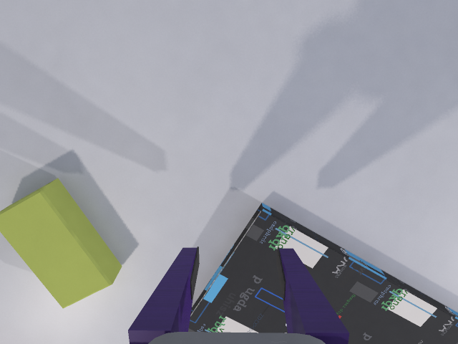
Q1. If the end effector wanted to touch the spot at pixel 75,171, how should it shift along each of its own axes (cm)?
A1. left: 9.8 cm / up: 3.4 cm / forward: 3.5 cm

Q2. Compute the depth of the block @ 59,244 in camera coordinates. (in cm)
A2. 19.9 cm

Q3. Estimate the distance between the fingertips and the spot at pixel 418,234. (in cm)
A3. 12.1 cm

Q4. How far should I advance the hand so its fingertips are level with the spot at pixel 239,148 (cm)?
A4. 3.7 cm

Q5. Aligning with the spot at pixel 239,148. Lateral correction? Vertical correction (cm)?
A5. right: 0.0 cm / up: 4.9 cm

